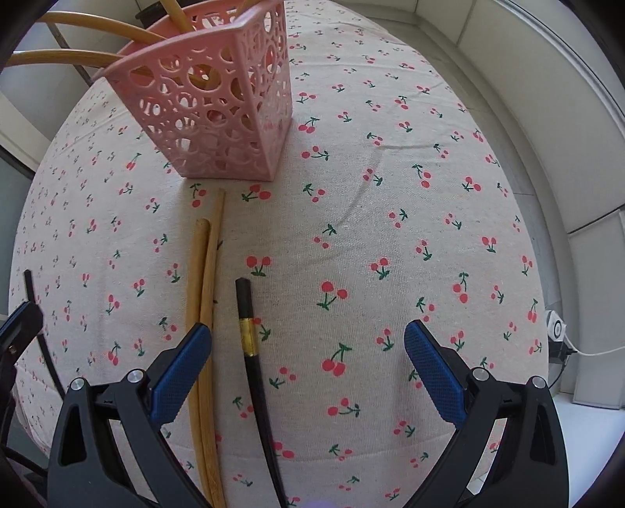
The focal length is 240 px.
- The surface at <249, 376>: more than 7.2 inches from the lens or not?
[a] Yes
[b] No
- [b]
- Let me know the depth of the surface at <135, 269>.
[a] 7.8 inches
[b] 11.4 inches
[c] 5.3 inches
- [c]
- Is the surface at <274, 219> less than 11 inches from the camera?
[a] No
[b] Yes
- [b]
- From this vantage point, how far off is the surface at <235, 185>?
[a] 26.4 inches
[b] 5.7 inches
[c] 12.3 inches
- [b]
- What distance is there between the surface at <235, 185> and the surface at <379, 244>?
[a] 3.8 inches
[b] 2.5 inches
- [a]
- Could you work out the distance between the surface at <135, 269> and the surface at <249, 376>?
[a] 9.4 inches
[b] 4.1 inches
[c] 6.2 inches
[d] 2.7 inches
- [b]
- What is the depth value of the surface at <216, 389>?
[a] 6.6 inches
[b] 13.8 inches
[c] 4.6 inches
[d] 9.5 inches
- [c]
